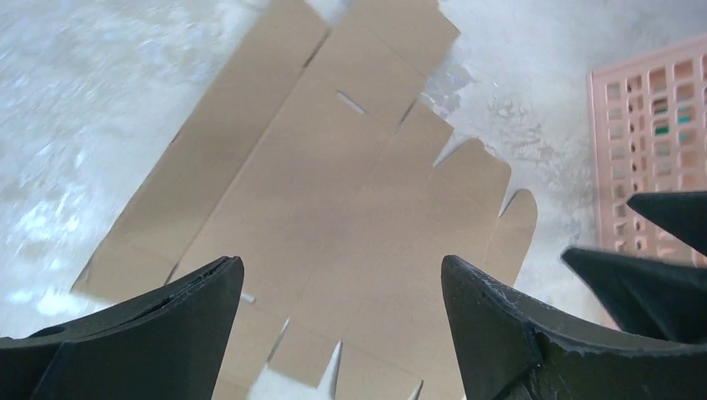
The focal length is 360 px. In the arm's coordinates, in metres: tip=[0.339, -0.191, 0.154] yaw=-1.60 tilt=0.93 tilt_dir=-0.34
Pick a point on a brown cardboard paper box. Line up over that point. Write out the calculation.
Brown cardboard paper box: at (295, 183)
Going straight down, the gripper lands at: (280, 241)
Gap right in the image: about 0.012 m
Gap up in the image: about 0.045 m
Image right, in the arm's axes = (cos(yaw), sin(yaw)) = (cos(-1.60), sin(-1.60)) = (-0.029, -1.000)
Image up, in the arm's axes = (-sin(yaw), cos(yaw)) = (1.000, -0.029)
Move = gap right * image right + gap up * image up = 0.012 * (-0.029, -1.000) + 0.045 * (1.000, -0.029) = (0.045, -0.013) m
Goal = tip + move = (0.339, -0.191) + (0.045, -0.013) = (0.384, -0.204) m
Distance to move = sqrt(0.045^2 + (-0.013)^2) = 0.047 m
Lined up already (within 0.02 m)? 0.047 >= 0.02, so no
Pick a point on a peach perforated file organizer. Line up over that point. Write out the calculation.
Peach perforated file organizer: at (646, 92)
Going straight down, the gripper lands at: (280, 241)
Gap right in the image: about 0.349 m
Gap up in the image: about 0.144 m
Image right, in the arm's axes = (cos(yaw), sin(yaw)) = (cos(-1.60), sin(-1.60)) = (-0.029, -1.000)
Image up, in the arm's axes = (-sin(yaw), cos(yaw)) = (1.000, -0.029)
Move = gap right * image right + gap up * image up = 0.349 * (-0.029, -1.000) + 0.144 * (1.000, -0.029) = (0.134, -0.353) m
Goal = tip + move = (0.339, -0.191) + (0.134, -0.353) = (0.473, -0.544) m
Distance to move = sqrt(0.134^2 + (-0.353)^2) = 0.378 m
Lined up already (within 0.02 m)? 0.378 >= 0.02, so no
